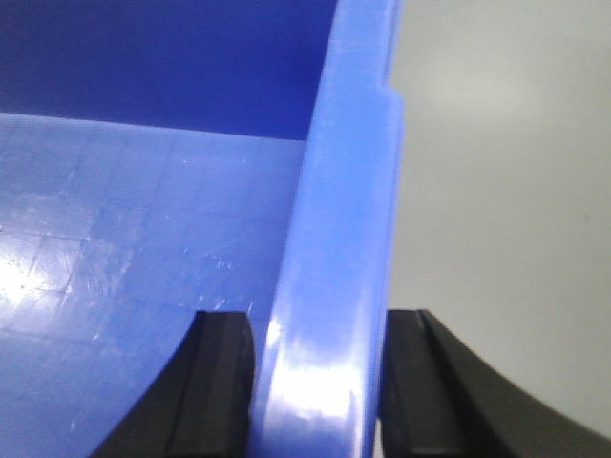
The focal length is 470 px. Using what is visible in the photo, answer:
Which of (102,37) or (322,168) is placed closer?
(322,168)

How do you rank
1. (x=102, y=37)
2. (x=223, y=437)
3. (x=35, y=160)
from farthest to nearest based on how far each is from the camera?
(x=35, y=160) > (x=102, y=37) > (x=223, y=437)

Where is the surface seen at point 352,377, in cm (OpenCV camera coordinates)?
(0.9, 3.1, 8.9)

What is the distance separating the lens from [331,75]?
4.56 inches

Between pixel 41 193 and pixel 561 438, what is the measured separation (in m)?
0.321

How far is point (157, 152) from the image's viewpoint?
31.7cm

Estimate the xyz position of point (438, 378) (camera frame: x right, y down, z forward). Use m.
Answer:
(0.025, 0.031, 0.089)

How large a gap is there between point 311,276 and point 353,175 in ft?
0.087

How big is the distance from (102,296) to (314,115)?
0.691 feet

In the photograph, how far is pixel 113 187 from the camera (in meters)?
0.307

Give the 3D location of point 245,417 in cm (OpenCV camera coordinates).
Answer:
(-1.1, 3.8, 8.8)

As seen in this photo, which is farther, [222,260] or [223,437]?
[222,260]

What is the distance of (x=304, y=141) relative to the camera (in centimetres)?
31.1

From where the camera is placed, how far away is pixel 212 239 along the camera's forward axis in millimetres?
284

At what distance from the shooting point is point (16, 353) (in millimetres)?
268

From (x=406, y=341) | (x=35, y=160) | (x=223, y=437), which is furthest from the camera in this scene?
(x=35, y=160)

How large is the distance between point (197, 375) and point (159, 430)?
1.4 centimetres

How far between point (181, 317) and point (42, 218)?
11.5cm

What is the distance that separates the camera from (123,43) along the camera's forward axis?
227 mm

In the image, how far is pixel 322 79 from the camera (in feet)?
0.388

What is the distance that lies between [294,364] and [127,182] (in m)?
0.252

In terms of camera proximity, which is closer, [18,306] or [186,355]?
[186,355]

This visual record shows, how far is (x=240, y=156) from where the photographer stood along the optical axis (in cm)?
30.9
